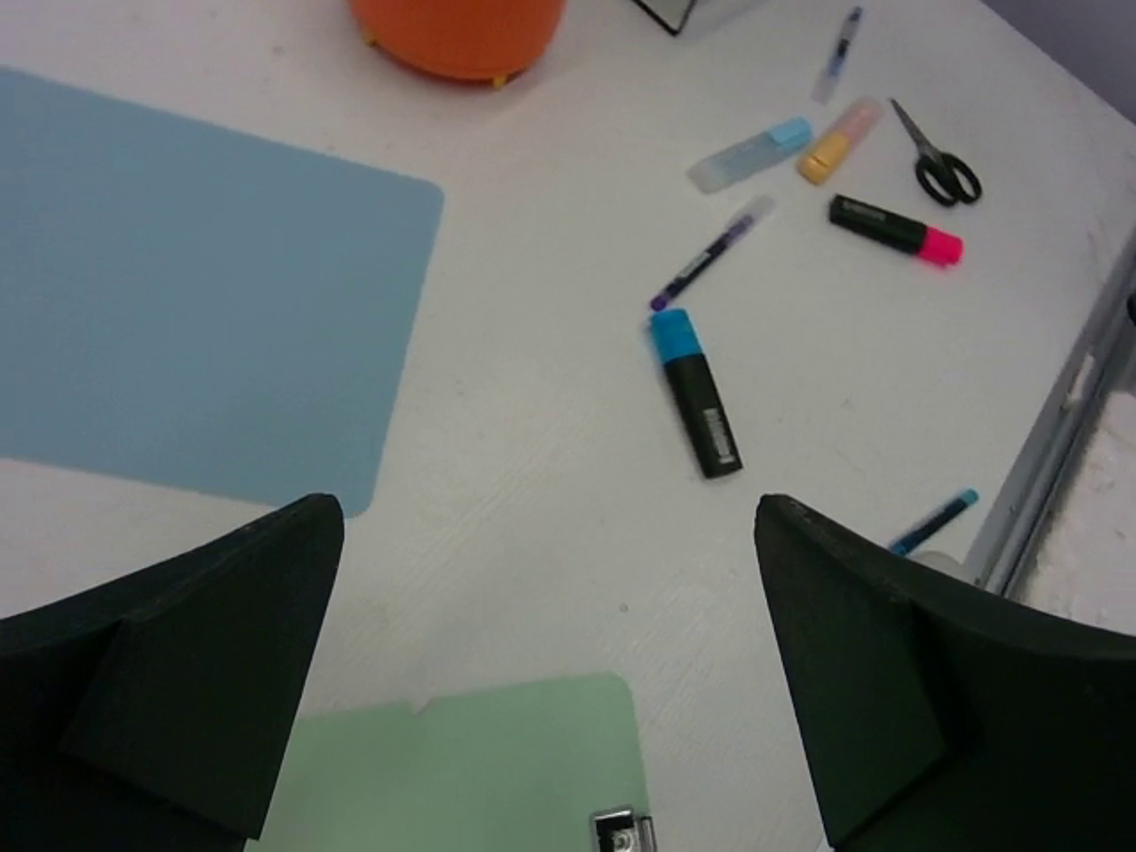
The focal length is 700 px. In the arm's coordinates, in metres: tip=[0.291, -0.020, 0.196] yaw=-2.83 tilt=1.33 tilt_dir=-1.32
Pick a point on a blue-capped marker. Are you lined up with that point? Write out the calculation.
Blue-capped marker: at (693, 393)
Going straight down, the gripper lands at: (451, 643)
Offset right in the image ≈ 0.127 m
Offset up in the image ≈ 0.143 m
Image right, in the arm's axes = (cos(yaw), sin(yaw)) = (cos(-2.83), sin(-2.83)) = (-0.952, -0.307)
Image up, in the arm's axes = (-sin(yaw), cos(yaw)) = (0.307, -0.952)
Move = offset right × image right + offset up × image up = 0.127 × (-0.952, -0.307) + 0.143 × (0.307, -0.952) = (-0.077, -0.175) m
Target = tip + move = (0.291, -0.020) + (-0.077, -0.175) = (0.214, -0.195) m
Distance to move = √((-0.077)² + (-0.175)²) = 0.191 m
Lined up (within 0.02 m)? 0.191 ≥ 0.02, so no
